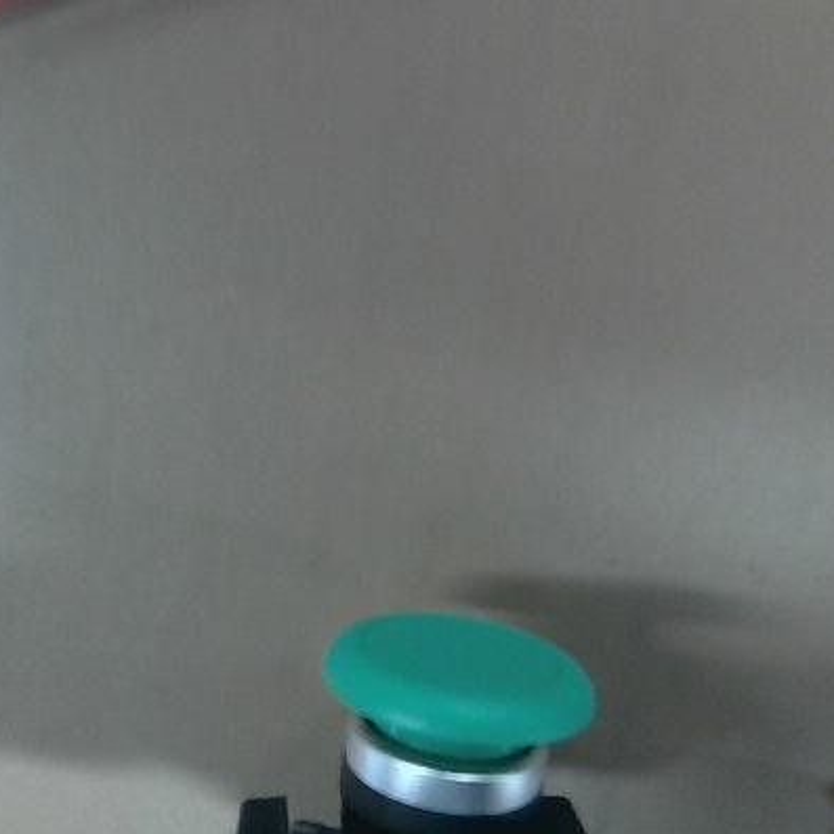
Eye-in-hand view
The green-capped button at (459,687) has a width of 40 mm.
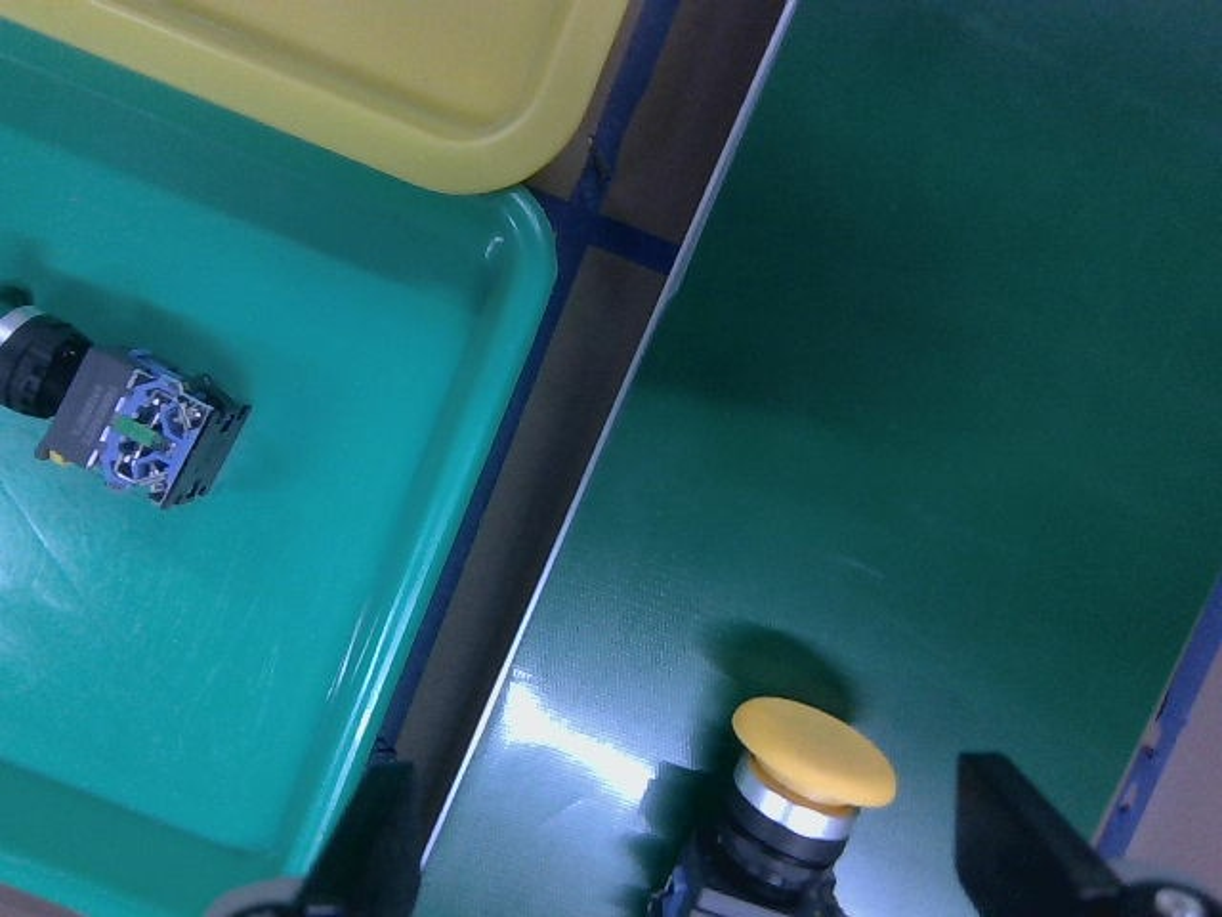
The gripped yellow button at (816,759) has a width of 22 mm.
